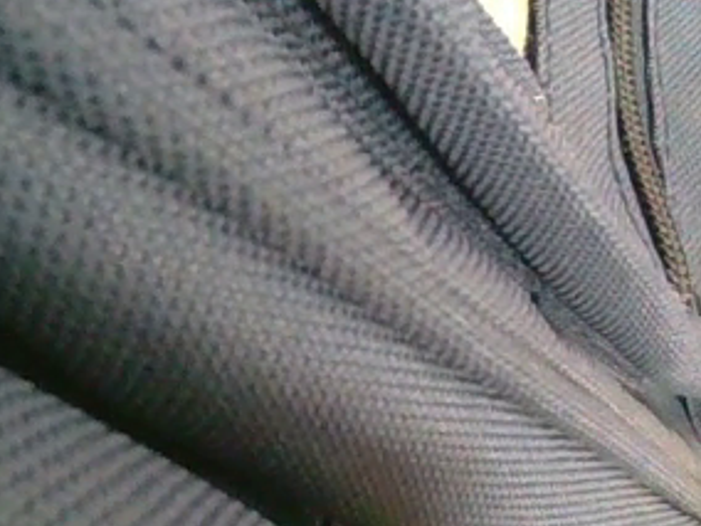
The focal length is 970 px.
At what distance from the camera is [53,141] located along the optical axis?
0.058 metres

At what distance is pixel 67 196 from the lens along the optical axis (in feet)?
0.193

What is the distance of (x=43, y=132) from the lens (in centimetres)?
5.7

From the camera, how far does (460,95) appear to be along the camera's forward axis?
3.17 inches
